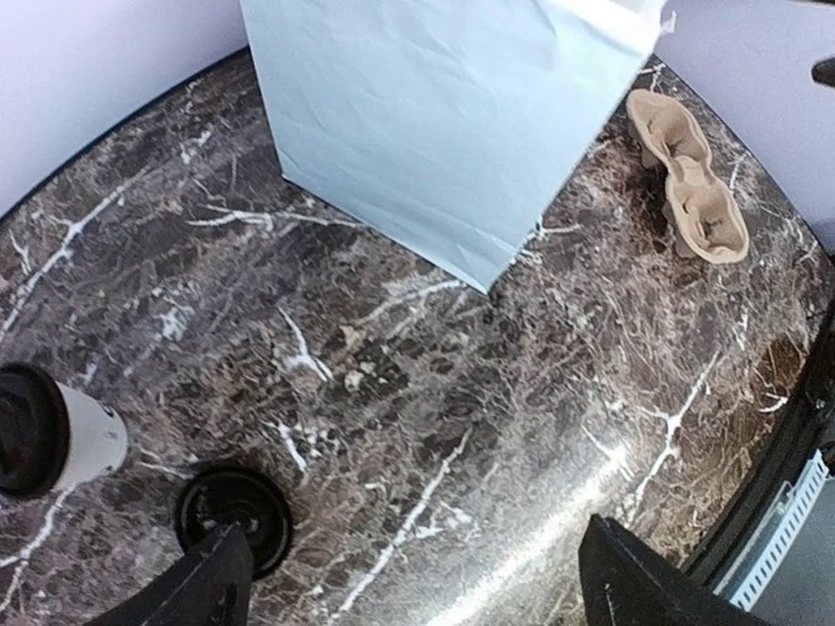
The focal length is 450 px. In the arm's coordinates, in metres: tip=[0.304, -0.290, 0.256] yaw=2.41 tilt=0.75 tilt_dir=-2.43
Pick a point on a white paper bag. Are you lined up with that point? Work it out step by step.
White paper bag: at (439, 118)
Where the gripper would land if it went straight down: (377, 488)
Gap right in the image ≈ 0.022 m
Gap up in the image ≈ 0.188 m
Image right, in the arm's axes = (cos(yaw), sin(yaw)) = (cos(2.41), sin(2.41)) = (-0.744, 0.668)
Image up, in the arm's axes = (-sin(yaw), cos(yaw)) = (-0.668, -0.744)
Move = gap right × image right + gap up × image up = 0.022 × (-0.744, 0.668) + 0.188 × (-0.668, -0.744) = (-0.142, -0.125) m
New position = tip + move = (0.304, -0.290) + (-0.142, -0.125) = (0.162, -0.415) m
Length of the move = √((-0.142)² + (-0.125)²) = 0.189 m
Lined up (within 0.02 m)? 0.189 ≥ 0.02, so no
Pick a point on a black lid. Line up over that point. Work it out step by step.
Black lid: at (230, 494)
Where the gripper would land if it went straight down: (377, 488)
Gap right in the image ≈ -0.110 m
Gap up in the image ≈ -0.009 m
Image right, in the arm's axes = (cos(yaw), sin(yaw)) = (cos(2.41), sin(2.41)) = (-0.744, 0.668)
Image up, in the arm's axes = (-sin(yaw), cos(yaw)) = (-0.668, -0.744)
Move = gap right × image right + gap up × image up = -0.110 × (-0.744, 0.668) + (-0.009) × (-0.668, -0.744) = (0.088, -0.067) m
New position = tip + move = (0.304, -0.290) + (0.088, -0.067) = (0.392, -0.357) m
Length of the move = √(0.088² + (-0.067)²) = 0.111 m
Lined up already (within 0.02 m)? 0.111 ≥ 0.02, so no
